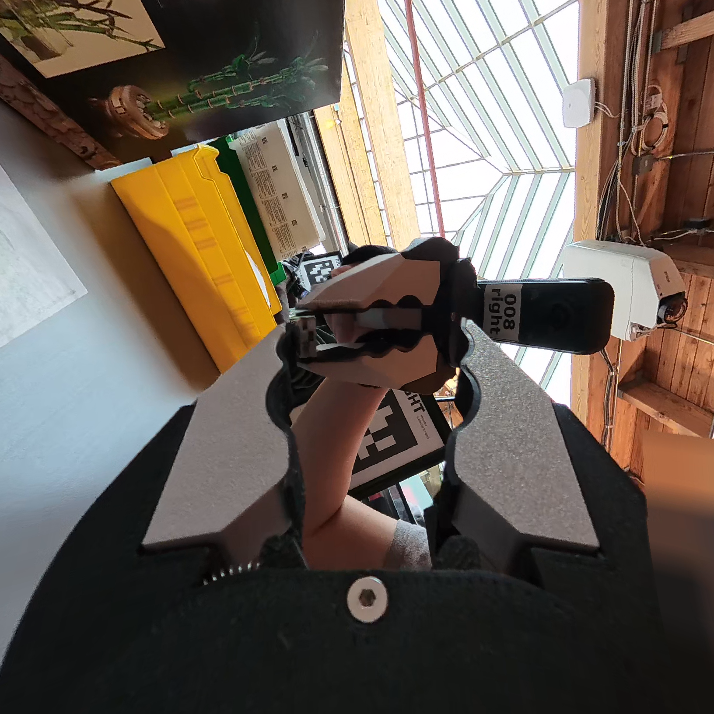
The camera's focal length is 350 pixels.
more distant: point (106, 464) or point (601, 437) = Point (601, 437).
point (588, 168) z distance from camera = 7.4ft.
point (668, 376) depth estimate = 9.2ft.
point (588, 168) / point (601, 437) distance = 8.0ft.
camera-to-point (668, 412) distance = 8.8ft.
